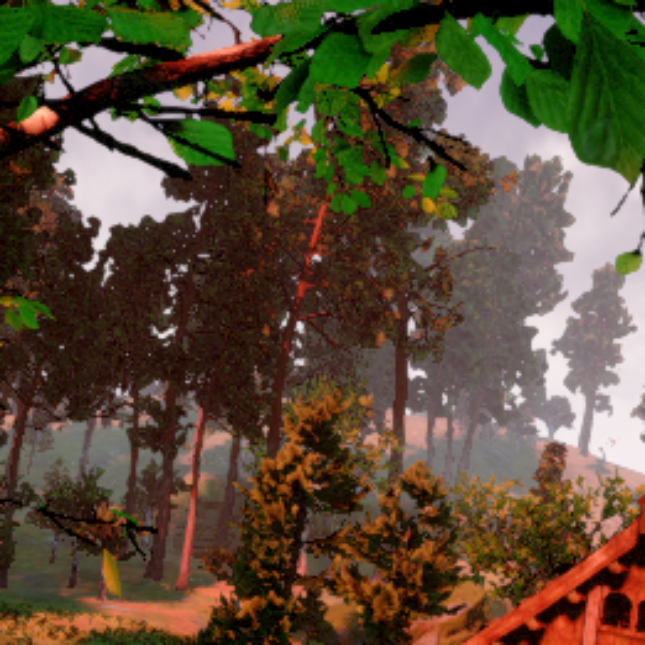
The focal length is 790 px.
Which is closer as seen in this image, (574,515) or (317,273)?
(574,515)

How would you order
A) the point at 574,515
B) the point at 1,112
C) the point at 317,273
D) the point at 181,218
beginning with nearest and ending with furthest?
the point at 574,515 < the point at 1,112 < the point at 181,218 < the point at 317,273

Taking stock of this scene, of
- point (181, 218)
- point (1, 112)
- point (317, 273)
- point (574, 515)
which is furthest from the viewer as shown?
point (317, 273)

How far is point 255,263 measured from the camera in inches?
2164

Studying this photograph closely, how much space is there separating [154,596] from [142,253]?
78.5ft

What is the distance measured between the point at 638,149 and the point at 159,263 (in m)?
53.0

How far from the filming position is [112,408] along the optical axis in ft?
189

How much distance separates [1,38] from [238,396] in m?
52.7

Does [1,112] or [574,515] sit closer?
[574,515]

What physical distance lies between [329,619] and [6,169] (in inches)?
1167

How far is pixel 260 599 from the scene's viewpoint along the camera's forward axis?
19710 mm

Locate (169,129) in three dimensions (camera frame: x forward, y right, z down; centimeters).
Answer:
(272, -54, -64)

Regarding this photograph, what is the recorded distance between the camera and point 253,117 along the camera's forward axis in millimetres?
2554

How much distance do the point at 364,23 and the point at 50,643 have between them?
2945 cm

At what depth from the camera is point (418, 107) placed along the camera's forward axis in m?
77.4

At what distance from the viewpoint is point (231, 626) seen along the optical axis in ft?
65.3

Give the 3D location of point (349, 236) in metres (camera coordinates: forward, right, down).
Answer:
(58.74, 1.43, -5.89)

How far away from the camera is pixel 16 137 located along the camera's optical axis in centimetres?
341

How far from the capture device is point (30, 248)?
46.2 meters

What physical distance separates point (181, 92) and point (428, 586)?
67.1 feet

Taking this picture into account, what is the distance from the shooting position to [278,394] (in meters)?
53.5

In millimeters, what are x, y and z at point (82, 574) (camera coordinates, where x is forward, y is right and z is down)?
(49898, -16292, 16999)

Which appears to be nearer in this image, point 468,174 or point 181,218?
point 181,218
